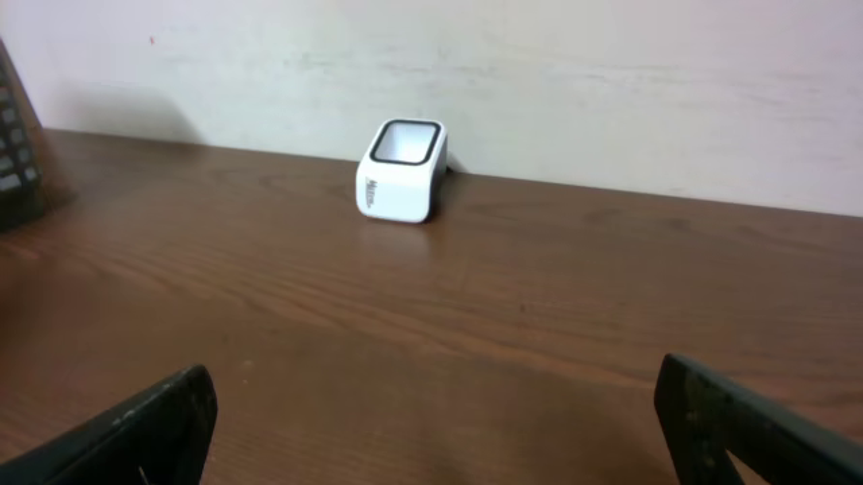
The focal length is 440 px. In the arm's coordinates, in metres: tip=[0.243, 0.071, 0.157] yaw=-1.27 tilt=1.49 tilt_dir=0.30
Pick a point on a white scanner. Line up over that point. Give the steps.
White scanner: pixel (401, 170)
Where the gripper would land: below the picture
Gap right in the picture ≈ -0.032 m
Gap up in the picture ≈ 0.388 m
Picture right, in the arm's axes = (cos(yaw), sin(yaw)) = (cos(-1.27), sin(-1.27)) = (0.296, -0.955)
Picture up, in the arm's axes = (-sin(yaw), cos(yaw)) = (0.955, 0.296)
Move = gap right × picture right + gap up × picture up = -0.032 × (0.296, -0.955) + 0.388 × (0.955, 0.296) = (0.361, 0.145) m
Goal = tip + move = (0.243, 0.071) + (0.361, 0.145) = (0.604, 0.216) m
Distance to move = √(0.361² + 0.145²) = 0.389 m
Lined up before the move (within 0.02 m)? 0.389 ≥ 0.02, so no
